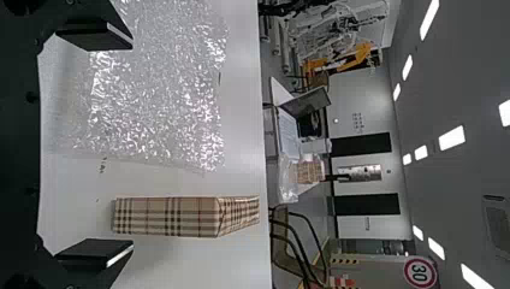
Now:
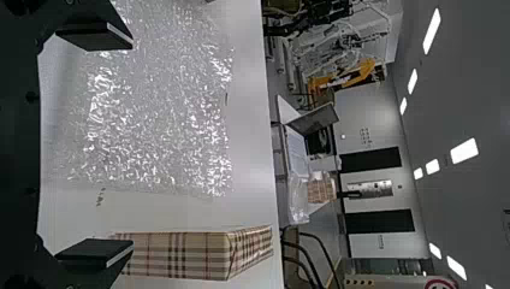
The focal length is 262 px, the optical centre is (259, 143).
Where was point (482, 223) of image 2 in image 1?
[463, 207]
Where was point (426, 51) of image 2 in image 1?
[422, 36]
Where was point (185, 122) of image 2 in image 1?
[180, 99]
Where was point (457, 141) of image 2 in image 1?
[446, 128]
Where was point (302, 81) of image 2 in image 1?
[297, 63]
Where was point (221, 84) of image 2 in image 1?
[215, 65]
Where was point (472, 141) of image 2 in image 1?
[460, 129]
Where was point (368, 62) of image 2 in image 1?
[364, 46]
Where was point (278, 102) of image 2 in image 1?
[271, 84]
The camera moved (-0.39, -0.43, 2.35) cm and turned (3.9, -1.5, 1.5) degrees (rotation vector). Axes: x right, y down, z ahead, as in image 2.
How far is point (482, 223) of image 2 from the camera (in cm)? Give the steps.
Same point in image 1: (463, 207)
Lens distortion: small
Corrected for the turn = (463, 207) rotated by (-3.9, 1.5, -1.5) degrees = (480, 222)
Shift in x = 480 − 482 = -2 px, too small to triangulate
Estimated depth ≈ 432.3 cm
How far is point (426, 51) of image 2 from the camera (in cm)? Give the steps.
Same point in image 1: (422, 36)
Lens distortion: small
Corrected for the turn = (422, 36) rotated by (-3.9, 1.5, -1.5) degrees = (425, 50)
Shift in x = 425 − 426 = -1 px, too small to triangulate
Estimated depth ≈ 560.2 cm
